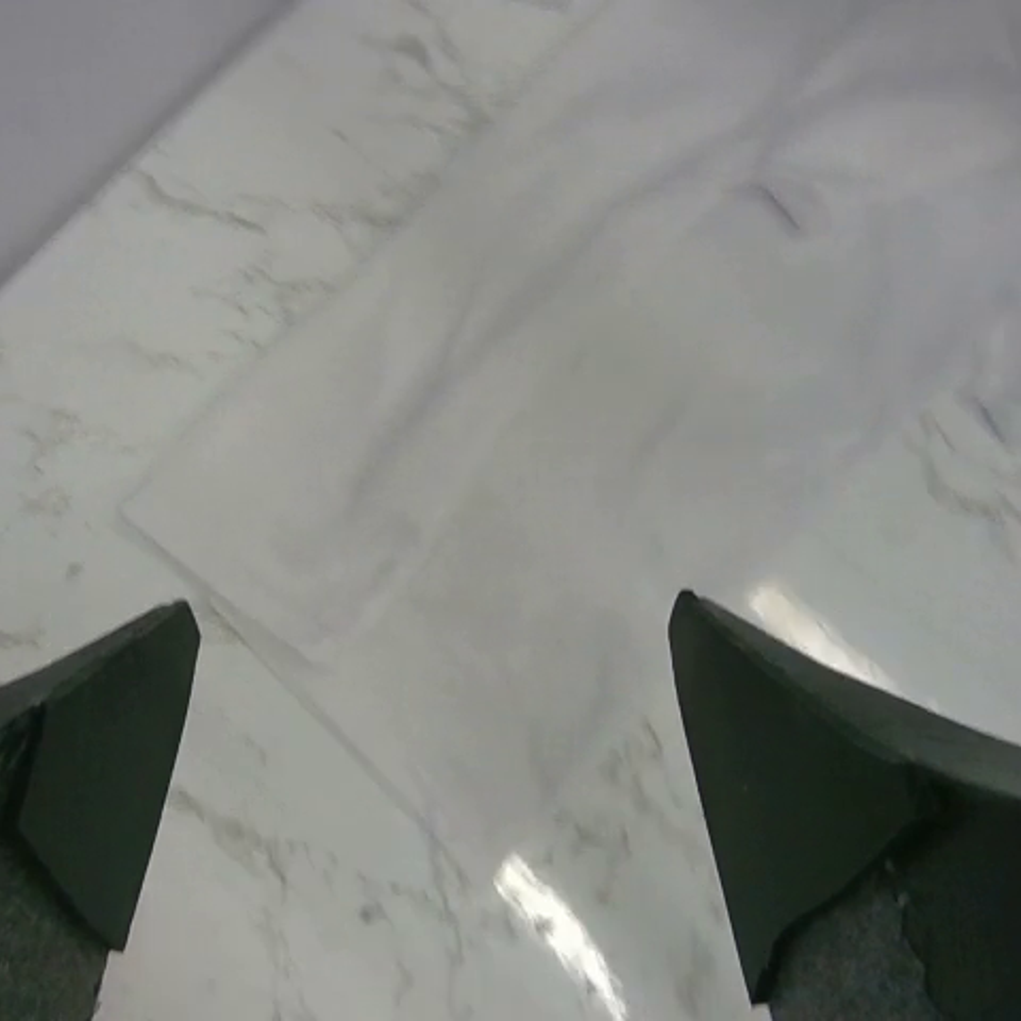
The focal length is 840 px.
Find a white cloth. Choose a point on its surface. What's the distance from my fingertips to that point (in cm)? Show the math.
Where the fingertips would meet: pixel (428, 618), depth ≈ 14.9 cm
White cloth: pixel (754, 218), depth ≈ 45.8 cm
Ahead = object depth − fingertip depth = 45.8 − 14.9 = 30.9 cm
Right of the fingertips ≈ 17.6 cm
Down from the fingertips ≈ -18.2 cm
Distance = √(ahead² + right² + down²) = √(30.9² + 17.6² + (-18.2)²) = 39.9 cm
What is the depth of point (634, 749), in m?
0.42
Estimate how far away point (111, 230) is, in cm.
50.2
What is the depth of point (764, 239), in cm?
45.5
